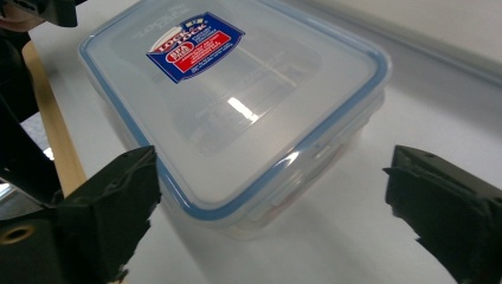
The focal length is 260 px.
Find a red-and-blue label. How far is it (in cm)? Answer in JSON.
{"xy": [201, 40], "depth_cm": 16.1}
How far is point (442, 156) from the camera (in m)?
0.160
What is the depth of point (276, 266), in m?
0.149
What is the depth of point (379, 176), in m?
0.162
